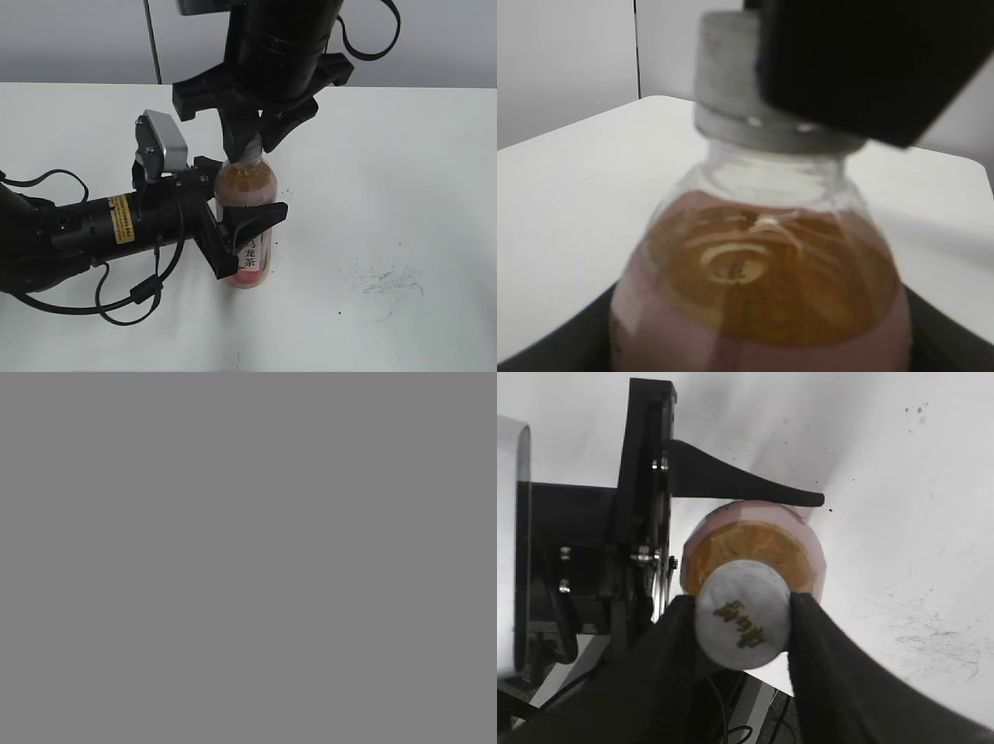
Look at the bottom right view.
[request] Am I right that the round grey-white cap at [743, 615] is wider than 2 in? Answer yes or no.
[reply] no
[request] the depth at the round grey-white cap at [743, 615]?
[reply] 10.6 cm
